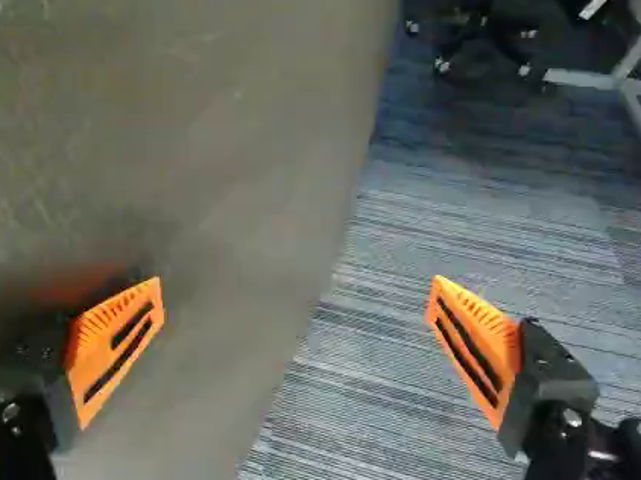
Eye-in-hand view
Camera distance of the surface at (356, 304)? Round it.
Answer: 1.03 metres
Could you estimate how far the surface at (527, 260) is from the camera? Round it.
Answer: 1.15 metres
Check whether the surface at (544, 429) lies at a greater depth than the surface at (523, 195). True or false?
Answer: False
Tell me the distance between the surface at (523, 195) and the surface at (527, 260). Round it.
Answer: 0.26 metres
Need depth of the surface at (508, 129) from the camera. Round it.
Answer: 1.46 metres
